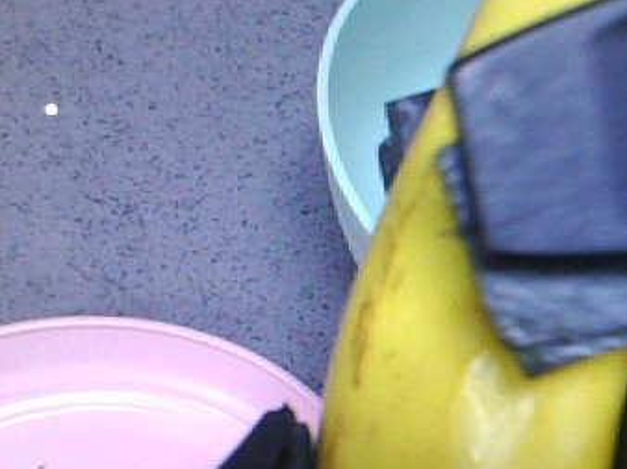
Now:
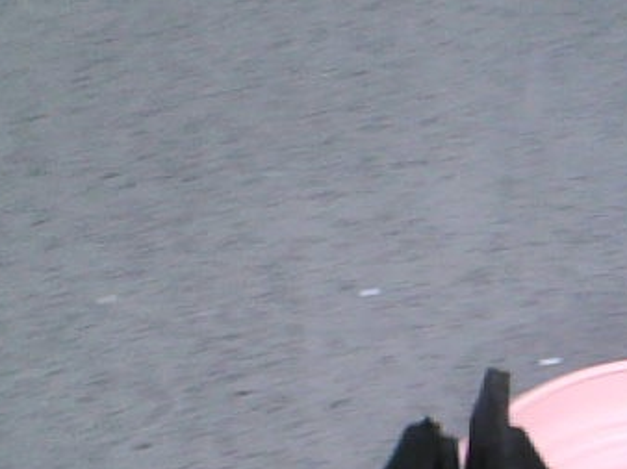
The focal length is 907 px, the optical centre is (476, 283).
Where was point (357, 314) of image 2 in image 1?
out of view
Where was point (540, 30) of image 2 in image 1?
out of view
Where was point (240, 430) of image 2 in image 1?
out of view
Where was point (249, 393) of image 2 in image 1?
out of view
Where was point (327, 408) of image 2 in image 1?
out of view
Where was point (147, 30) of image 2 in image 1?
out of view
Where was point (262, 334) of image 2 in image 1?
out of view
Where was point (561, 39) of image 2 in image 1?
out of view
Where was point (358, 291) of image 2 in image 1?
out of view
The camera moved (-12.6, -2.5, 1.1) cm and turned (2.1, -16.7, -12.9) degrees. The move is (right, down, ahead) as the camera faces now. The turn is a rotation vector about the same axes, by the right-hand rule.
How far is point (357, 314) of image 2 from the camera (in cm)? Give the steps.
In image 1: out of view, so can't triangulate
Depth by eye: about 34.1 cm
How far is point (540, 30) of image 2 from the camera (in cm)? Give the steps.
In image 1: out of view, so can't triangulate
Depth by eye: about 43.3 cm
